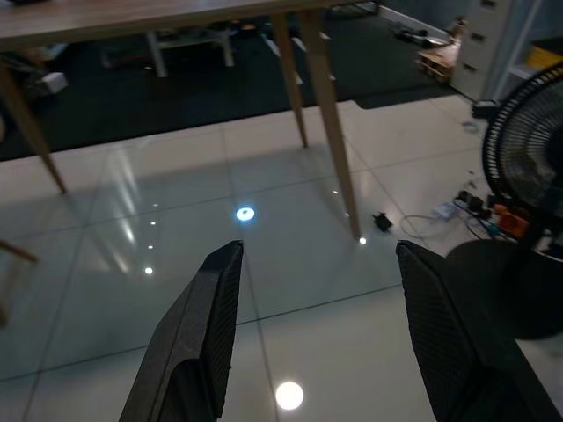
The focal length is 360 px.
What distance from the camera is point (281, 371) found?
33.39 inches

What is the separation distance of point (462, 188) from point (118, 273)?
47.49 inches

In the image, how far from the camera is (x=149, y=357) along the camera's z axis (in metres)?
0.071

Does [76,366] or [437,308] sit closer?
[437,308]

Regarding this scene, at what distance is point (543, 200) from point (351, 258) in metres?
0.506

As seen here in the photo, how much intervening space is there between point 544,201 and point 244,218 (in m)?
0.841

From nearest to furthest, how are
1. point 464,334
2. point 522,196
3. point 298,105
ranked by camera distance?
point 464,334 < point 522,196 < point 298,105

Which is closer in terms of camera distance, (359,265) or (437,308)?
(437,308)

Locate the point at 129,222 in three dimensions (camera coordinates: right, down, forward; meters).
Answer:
(-0.533, 0.063, 1.265)

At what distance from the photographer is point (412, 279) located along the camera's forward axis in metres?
0.097

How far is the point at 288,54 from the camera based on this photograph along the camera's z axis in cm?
125.2

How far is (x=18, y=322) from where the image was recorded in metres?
0.978

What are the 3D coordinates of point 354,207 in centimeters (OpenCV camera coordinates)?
(22.0, 0.9, 109.9)

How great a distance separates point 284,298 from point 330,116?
506 mm

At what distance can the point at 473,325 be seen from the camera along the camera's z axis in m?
0.074

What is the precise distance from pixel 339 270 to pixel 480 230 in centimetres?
48.4

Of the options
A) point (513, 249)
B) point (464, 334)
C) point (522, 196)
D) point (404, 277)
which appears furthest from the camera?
point (513, 249)

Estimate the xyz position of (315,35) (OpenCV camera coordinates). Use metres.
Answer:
(0.077, -0.385, 0.821)

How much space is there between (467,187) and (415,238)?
0.359 m

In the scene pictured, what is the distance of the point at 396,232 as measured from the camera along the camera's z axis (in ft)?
3.815

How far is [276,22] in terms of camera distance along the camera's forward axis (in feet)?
3.680

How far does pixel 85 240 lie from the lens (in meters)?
1.205
